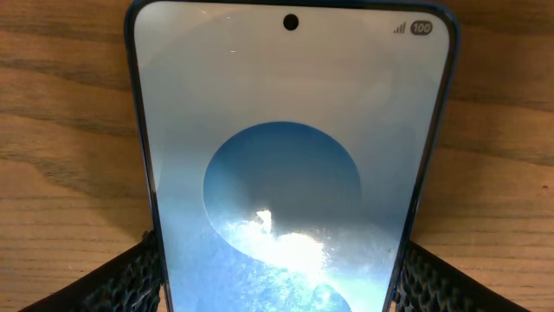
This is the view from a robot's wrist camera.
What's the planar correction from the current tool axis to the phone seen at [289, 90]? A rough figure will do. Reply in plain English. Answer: The gripper is lined up with the phone once it moves 0 inches right and 2 inches up.
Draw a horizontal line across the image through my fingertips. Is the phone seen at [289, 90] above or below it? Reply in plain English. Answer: In the image, the phone seen at [289, 90] is above the fingertips.
